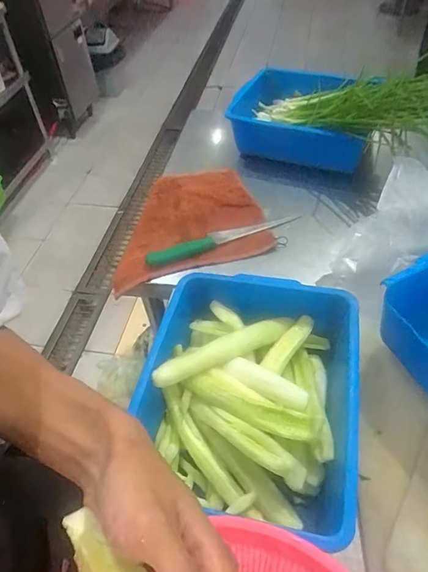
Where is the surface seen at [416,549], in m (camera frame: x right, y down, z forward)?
(0.202, 0.262, 0.416)

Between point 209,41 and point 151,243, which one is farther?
point 209,41

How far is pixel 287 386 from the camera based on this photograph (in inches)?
19.06

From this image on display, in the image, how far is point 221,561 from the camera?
0.203 m

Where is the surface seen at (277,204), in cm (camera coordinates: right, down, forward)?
(13.1, -16.8, 86.3)

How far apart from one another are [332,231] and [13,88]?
194.1 centimetres

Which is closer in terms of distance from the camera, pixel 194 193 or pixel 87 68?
pixel 194 193

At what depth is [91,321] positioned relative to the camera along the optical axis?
1840mm

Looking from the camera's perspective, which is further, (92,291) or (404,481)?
(92,291)

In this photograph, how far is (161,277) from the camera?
0.684 m

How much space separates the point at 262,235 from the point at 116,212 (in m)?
1.600

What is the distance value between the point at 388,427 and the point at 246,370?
179mm

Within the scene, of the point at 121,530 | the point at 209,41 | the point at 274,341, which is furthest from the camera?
the point at 209,41

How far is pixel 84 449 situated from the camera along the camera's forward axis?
269 millimetres

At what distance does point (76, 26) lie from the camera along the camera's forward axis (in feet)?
7.128

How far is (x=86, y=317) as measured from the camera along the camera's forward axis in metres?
1.845

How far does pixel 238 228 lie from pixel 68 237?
5.221ft

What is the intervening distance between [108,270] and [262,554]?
5.845 feet

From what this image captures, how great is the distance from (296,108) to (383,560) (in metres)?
0.818

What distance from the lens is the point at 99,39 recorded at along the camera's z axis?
2.402m

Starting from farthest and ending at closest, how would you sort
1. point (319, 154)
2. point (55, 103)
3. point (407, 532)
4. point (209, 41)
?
1. point (209, 41)
2. point (55, 103)
3. point (319, 154)
4. point (407, 532)

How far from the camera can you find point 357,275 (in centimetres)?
61.0

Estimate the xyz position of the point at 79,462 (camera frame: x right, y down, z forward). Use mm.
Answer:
(-87, 113, 268)
